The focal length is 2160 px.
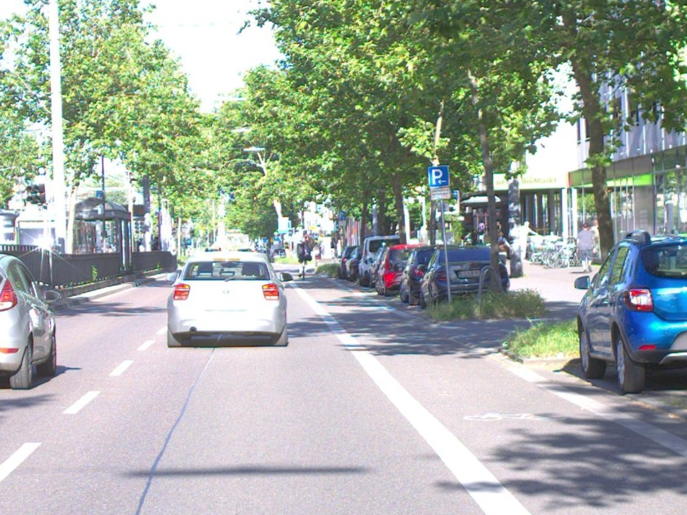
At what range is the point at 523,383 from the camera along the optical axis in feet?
77.3

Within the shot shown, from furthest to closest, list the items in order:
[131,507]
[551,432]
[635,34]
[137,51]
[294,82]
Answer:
[137,51] > [294,82] > [635,34] > [551,432] > [131,507]

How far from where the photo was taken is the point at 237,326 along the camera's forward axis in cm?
3057

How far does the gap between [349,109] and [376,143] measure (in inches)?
78.9

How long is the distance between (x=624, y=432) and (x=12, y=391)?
7.23 m

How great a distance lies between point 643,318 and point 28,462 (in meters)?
8.31

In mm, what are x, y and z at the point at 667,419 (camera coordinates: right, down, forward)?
(2764, 1377, 18513)

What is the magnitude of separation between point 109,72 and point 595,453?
57510 mm

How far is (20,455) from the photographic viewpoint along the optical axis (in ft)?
50.1

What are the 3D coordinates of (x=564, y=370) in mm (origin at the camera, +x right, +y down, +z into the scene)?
(2612, 1324, 25576)

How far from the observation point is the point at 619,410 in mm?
19399

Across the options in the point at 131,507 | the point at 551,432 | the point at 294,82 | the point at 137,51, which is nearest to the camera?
the point at 131,507

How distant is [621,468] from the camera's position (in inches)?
573

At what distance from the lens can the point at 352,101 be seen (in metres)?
67.1

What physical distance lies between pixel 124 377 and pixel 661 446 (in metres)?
9.69

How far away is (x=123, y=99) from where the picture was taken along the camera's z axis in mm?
71075

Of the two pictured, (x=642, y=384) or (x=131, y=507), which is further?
(x=642, y=384)

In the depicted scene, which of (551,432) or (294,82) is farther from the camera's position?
(294,82)

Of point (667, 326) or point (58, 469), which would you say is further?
point (667, 326)

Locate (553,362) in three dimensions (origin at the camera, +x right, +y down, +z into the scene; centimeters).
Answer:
(258, 129, 2657)

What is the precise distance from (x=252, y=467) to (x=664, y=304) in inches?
304

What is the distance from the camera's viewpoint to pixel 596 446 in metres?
16.0

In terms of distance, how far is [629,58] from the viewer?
91.7 feet
